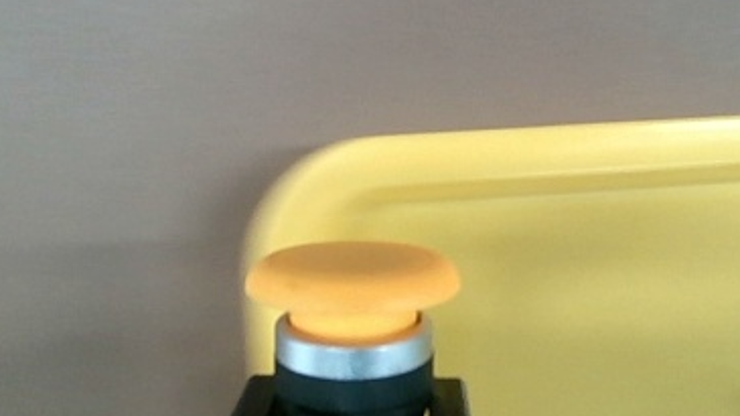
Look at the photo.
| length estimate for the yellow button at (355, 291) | 4 centimeters |
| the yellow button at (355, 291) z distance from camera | 14 centimeters |
